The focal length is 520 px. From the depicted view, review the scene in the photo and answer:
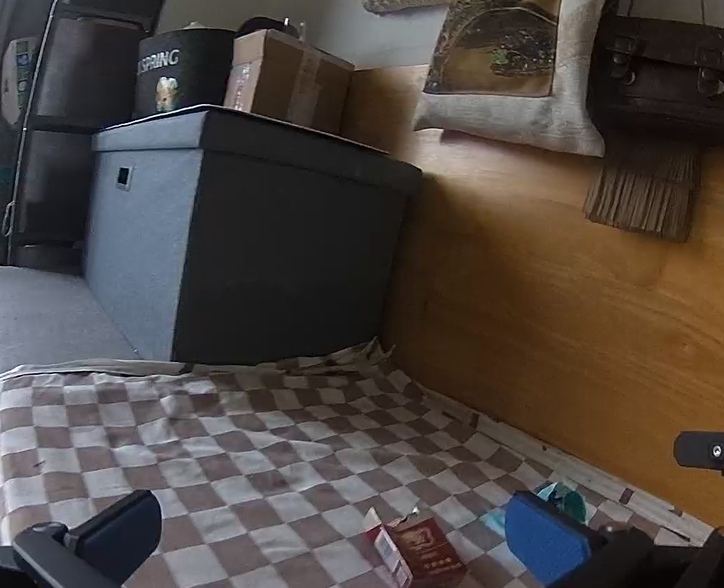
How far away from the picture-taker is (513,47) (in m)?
0.552

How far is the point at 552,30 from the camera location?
52.3 centimetres

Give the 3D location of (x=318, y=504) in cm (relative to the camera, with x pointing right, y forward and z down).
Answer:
(-3.9, 44.7, 19.1)

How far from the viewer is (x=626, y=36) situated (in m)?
0.482

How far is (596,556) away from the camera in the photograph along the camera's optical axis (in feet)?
0.258

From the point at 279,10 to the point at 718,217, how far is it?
3.994 feet

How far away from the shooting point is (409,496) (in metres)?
0.494

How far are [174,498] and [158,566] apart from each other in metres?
0.093

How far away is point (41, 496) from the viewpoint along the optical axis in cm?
33.6

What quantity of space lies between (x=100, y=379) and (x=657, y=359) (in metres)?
0.653

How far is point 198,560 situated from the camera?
329 mm

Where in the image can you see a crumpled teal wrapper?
[562,497]

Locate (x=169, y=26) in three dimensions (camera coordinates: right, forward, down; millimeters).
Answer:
(-486, 1182, -723)

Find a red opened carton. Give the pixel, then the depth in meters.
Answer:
(416, 553), 0.374 meters

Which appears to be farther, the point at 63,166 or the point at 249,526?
the point at 63,166

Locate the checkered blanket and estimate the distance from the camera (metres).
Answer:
(230, 459), 0.485 metres

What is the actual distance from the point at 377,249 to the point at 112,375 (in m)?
0.435

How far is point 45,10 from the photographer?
1339 mm

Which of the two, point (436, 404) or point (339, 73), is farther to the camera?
point (339, 73)

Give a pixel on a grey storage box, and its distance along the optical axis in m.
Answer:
(251,235), 0.665 m

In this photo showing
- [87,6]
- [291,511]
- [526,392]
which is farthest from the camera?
[87,6]

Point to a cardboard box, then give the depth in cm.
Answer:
(293,77), 90.0 cm
